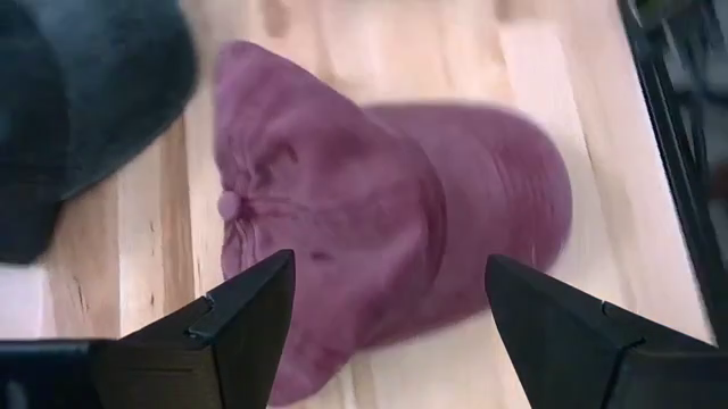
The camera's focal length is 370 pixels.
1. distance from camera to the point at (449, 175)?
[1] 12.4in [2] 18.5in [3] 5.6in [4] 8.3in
4
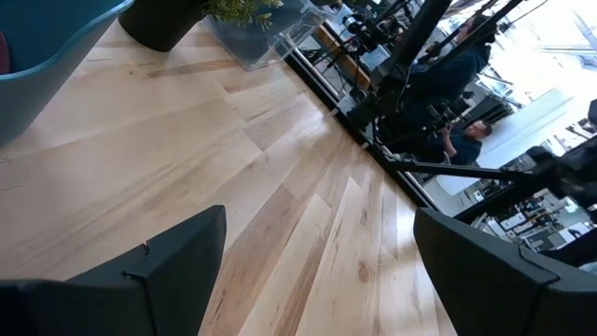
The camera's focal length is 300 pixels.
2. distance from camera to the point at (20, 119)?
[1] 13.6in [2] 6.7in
2
